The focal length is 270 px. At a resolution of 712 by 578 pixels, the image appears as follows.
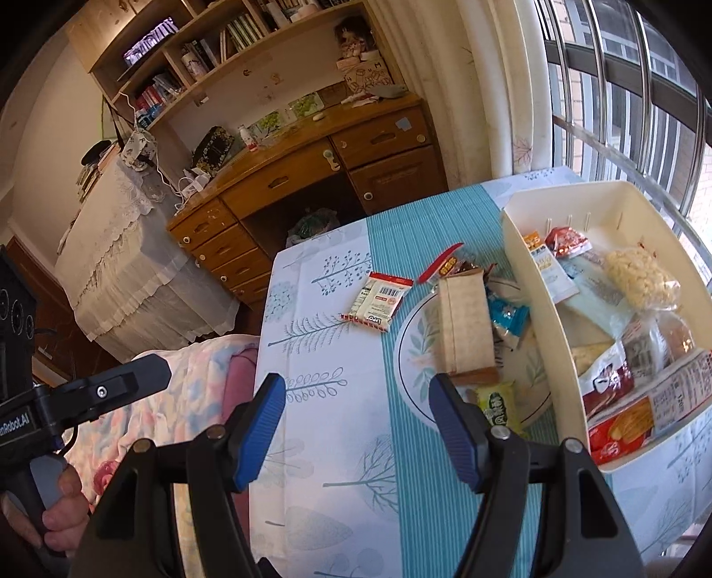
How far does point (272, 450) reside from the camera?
31.2 cm

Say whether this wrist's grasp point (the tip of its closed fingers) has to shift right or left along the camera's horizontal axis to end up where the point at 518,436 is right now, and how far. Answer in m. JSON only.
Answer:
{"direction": "right", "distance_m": 0.052}

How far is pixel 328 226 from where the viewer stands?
1.320 metres

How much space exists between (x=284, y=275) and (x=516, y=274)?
39.5 centimetres

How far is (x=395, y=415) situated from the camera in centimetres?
28.4

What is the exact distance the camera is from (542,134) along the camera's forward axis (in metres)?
0.335

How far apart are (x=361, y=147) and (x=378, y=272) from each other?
664mm

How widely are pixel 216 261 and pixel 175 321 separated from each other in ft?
1.693

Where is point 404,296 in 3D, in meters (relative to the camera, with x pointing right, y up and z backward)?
(0.064, 0.014, -0.363)

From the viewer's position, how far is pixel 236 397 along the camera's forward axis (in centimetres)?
58.9

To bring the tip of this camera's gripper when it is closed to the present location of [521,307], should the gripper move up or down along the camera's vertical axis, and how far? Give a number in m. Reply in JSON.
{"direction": "up", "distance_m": 0.035}

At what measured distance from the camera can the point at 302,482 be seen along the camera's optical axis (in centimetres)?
27.3

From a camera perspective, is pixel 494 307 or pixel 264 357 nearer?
pixel 494 307

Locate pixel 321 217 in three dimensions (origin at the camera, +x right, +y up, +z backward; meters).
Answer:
(-0.186, 0.470, -1.379)

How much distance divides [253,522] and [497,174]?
2.322 ft

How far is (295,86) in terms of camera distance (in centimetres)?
100.5

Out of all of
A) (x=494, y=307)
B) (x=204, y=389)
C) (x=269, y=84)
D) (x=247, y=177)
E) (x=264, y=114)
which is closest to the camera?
(x=494, y=307)

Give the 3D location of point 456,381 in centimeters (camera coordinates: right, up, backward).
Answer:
(10.8, -8.1, -27.4)

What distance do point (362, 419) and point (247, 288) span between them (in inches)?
49.13

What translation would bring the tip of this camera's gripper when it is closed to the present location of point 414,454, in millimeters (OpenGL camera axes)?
(59, -119, -122)

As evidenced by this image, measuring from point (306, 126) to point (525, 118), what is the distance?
89.2 centimetres

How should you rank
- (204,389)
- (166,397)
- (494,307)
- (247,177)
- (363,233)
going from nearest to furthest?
(494,307)
(363,233)
(204,389)
(166,397)
(247,177)

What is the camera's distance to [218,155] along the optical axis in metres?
1.108

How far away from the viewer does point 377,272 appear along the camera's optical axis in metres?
0.395

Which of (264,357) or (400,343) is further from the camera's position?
(264,357)

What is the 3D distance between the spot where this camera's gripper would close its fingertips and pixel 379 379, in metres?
0.195

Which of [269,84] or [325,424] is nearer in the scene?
[325,424]
